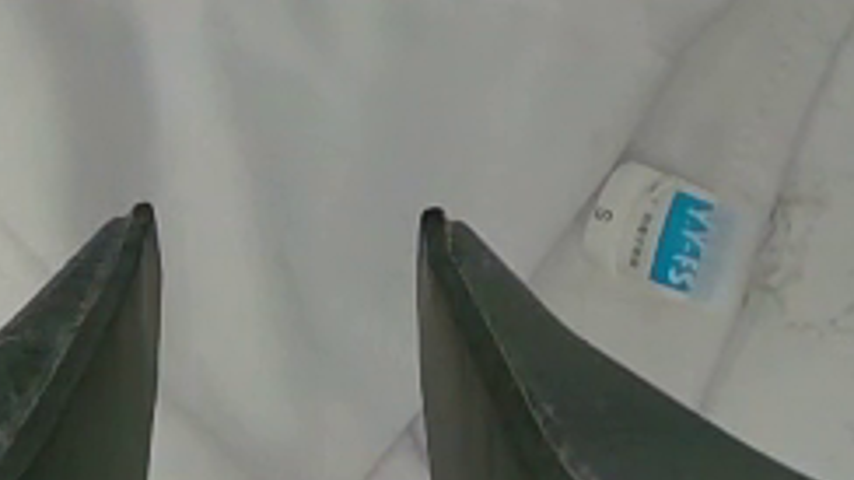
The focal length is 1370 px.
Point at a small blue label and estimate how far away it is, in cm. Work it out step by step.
Pixel: (684, 236)
Edge pixels: (672, 289), (696, 194)
Apparent size = √((696 - 672)² + (289 - 194)²) = 98 px
Physical size ≈ 2.1 cm
Depth = focal length × physical size / apparent size = 1370 × 2.1 / 98 = 29.4 cm
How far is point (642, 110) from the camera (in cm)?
30.0
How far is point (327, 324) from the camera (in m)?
0.298
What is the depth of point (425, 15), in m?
0.301
